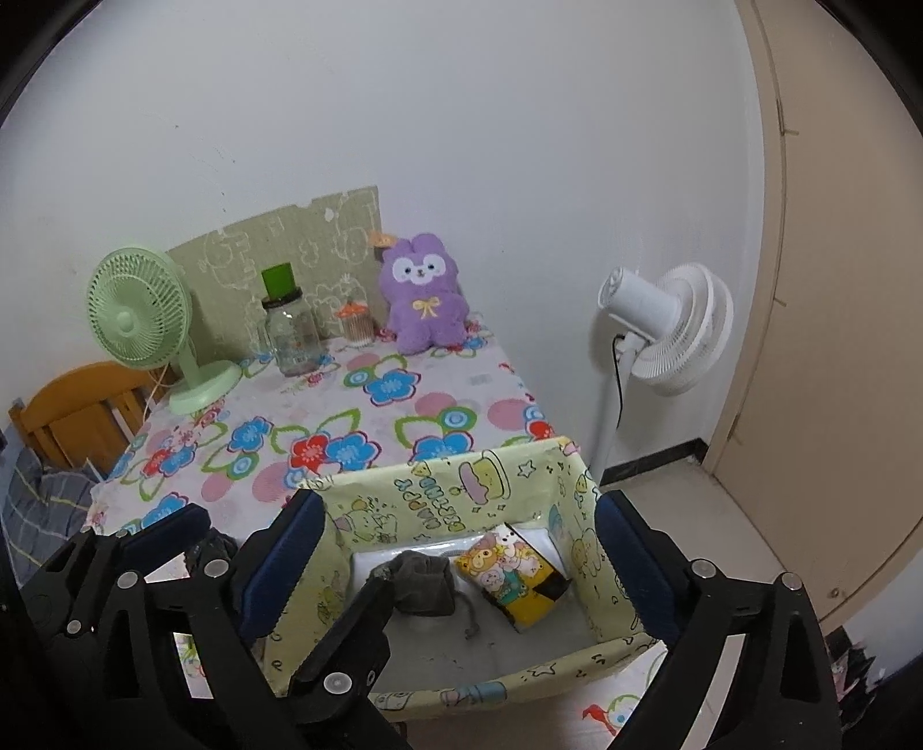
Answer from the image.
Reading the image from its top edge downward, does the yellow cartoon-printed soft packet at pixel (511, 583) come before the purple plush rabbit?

no

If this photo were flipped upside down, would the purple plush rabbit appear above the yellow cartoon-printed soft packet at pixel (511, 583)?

no

